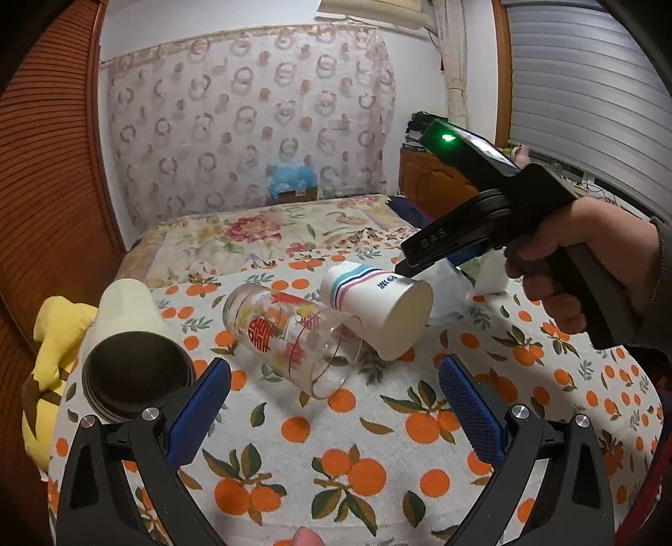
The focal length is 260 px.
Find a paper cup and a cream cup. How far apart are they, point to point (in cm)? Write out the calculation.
Paper cup: at (378, 306), depth ≈ 18.5 cm
Cream cup: at (130, 348), depth ≈ 17.5 cm
Offset in the image plane ≈ 22.1 cm
Depth offset = 18.5 - 17.5 = 1.0 cm
Straight-line distance = sqrt(offset in the image plane^2 + depth offset^2) = sqrt(22.1^2 + 1.0^2) = 22.1 cm
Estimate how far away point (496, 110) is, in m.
1.337
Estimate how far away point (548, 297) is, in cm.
13.8
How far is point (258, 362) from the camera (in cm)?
21.2
